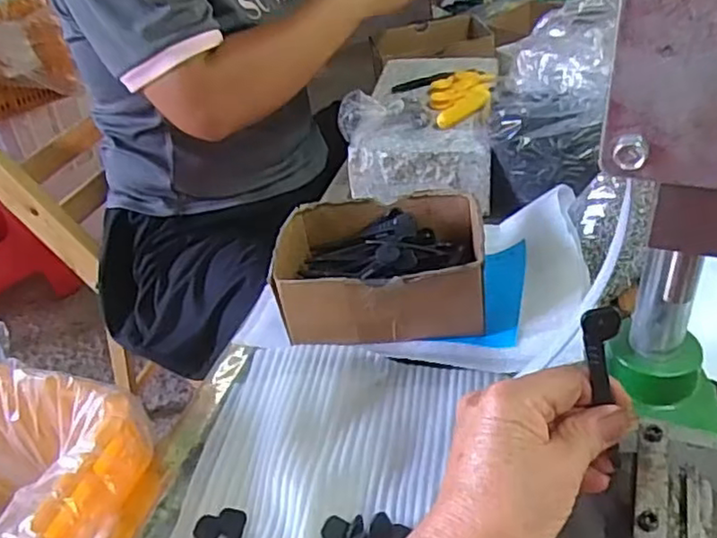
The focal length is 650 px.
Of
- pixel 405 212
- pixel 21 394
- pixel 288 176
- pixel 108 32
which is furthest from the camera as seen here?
pixel 288 176

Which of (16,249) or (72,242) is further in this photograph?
(16,249)

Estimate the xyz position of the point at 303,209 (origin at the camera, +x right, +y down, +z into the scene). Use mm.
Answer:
(-48, -52, 569)

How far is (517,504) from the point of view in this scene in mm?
264

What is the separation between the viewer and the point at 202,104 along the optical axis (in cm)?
63.4

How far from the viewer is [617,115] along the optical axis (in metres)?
0.21

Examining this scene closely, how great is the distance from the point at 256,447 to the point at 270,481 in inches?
1.18

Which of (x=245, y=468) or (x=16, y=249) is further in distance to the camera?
(x=16, y=249)

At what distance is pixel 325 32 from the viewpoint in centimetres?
68.1

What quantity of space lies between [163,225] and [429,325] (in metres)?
0.45

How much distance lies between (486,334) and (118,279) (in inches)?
20.85

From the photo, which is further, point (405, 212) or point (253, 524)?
point (405, 212)

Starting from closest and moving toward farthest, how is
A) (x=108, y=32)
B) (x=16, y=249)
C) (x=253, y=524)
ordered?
1. (x=253, y=524)
2. (x=108, y=32)
3. (x=16, y=249)

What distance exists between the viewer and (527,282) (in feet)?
1.76

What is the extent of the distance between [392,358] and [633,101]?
1.040 feet

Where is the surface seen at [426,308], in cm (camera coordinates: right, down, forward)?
(5.1, 2.9, 48.6)

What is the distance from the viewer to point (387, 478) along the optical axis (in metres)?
0.42

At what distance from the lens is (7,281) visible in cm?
134.6

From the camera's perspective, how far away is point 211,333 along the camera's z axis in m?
0.73

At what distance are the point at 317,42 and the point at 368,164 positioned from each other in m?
0.15

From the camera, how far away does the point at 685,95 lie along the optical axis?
0.644 feet

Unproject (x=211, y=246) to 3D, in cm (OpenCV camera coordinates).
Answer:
(-17.6, -2.7, 78.4)

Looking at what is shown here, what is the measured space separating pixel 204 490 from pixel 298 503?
0.07 metres
